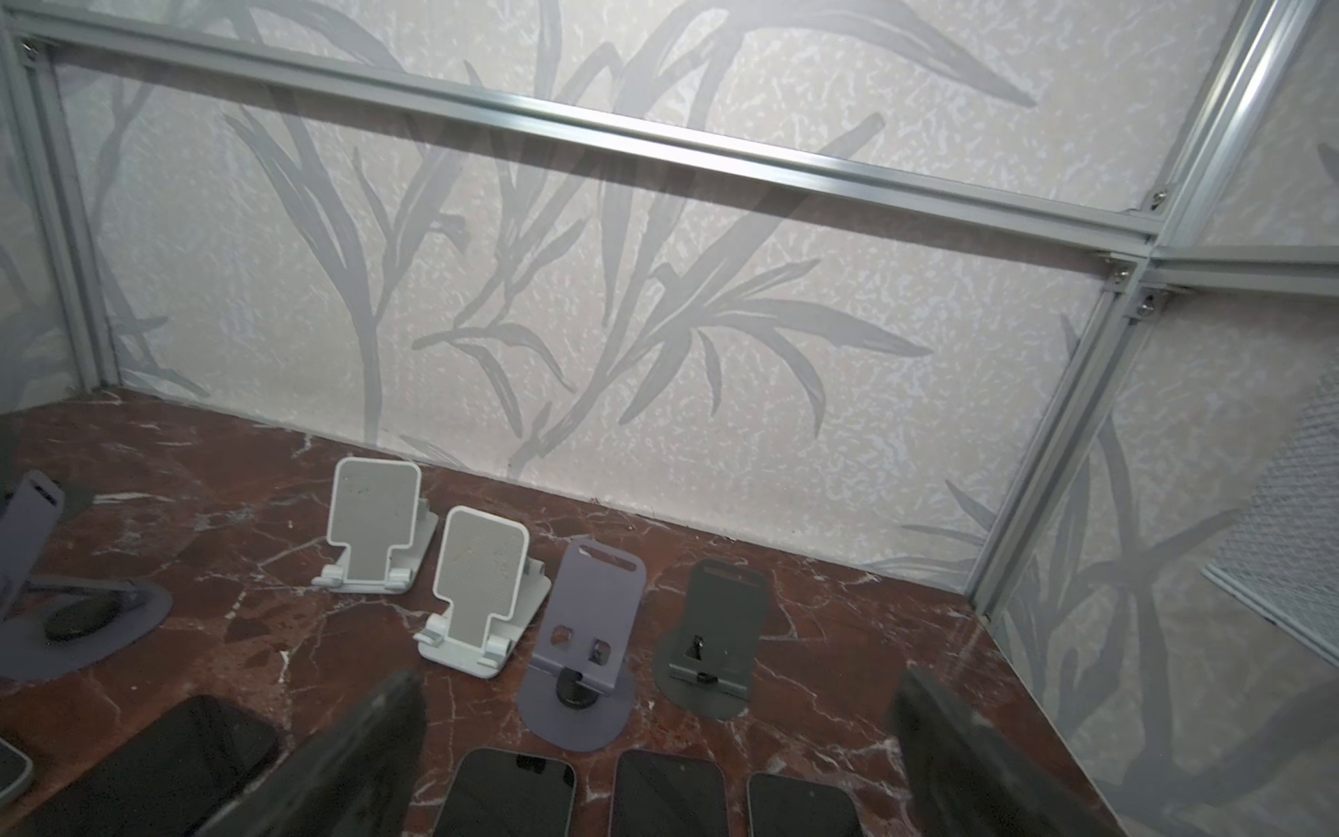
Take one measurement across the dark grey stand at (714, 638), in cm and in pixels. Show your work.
Real span ≈ 6.1 cm
Edge pixels: (674, 629), (756, 648)
Span in pixels = √((756 − 674)² + (648 − 629)²) = 84 px
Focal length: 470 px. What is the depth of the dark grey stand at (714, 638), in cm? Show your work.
Distance = focal length × real span ÷ span in pixels = 470 × 6.1 ÷ 84 = 34.1 cm
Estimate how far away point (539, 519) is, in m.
0.534
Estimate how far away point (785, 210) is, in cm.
49.8
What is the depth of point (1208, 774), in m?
0.338
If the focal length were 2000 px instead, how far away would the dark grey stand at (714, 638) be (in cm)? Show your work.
Distance = focal length × real span ÷ span in pixels = 2000 × 6.1 ÷ 84 = 145.2 cm
